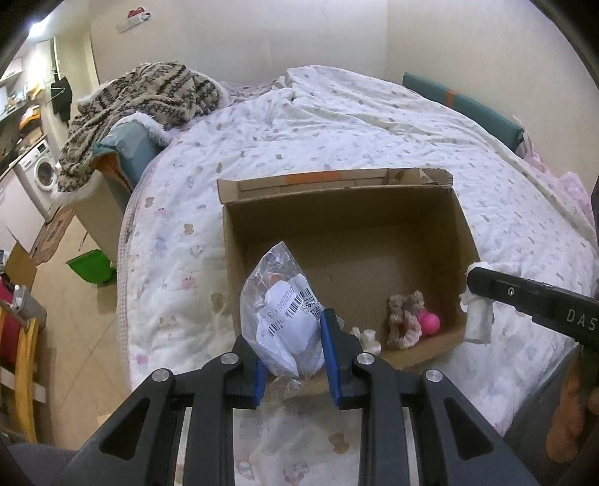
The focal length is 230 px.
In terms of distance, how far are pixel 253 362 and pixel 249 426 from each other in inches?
7.59

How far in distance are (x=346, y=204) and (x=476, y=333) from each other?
189 millimetres

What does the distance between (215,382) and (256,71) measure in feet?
5.51

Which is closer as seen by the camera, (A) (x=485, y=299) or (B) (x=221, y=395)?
(B) (x=221, y=395)

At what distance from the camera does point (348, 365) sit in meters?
0.08

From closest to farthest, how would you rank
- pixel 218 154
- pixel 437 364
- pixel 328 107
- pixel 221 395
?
1. pixel 221 395
2. pixel 437 364
3. pixel 218 154
4. pixel 328 107

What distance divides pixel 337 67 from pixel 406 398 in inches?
72.15

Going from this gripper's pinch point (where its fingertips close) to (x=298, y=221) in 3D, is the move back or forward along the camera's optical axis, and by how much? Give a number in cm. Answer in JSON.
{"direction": "forward", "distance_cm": 14.3}

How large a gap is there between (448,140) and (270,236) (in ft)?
2.73

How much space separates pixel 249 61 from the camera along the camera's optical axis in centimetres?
108.6

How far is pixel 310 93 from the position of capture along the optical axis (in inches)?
37.24

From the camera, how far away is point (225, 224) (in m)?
0.20

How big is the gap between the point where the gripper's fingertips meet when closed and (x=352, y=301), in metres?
0.18

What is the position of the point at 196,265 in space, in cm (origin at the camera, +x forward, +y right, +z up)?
(33.0, -15.3, -1.7)

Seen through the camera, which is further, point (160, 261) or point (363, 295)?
point (160, 261)

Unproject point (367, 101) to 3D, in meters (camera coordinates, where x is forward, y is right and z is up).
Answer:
(0.934, 0.359, 0.771)

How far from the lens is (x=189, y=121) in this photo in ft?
2.22

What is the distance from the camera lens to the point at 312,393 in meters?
0.17

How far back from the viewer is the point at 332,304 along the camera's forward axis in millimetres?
287

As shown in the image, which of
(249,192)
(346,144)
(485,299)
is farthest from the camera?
(346,144)

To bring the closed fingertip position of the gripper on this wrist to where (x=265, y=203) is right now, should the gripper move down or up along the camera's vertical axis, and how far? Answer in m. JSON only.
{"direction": "up", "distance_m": 0.085}

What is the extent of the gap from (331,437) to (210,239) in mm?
341

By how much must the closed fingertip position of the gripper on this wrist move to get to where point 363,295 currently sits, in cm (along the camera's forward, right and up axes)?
(16.2, 8.8, -1.9)

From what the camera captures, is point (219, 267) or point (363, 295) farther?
point (219, 267)

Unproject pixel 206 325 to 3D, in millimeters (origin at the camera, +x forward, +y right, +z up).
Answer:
(285, -122, -96)

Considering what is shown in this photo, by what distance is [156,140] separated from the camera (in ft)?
1.65

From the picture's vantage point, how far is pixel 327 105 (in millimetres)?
833
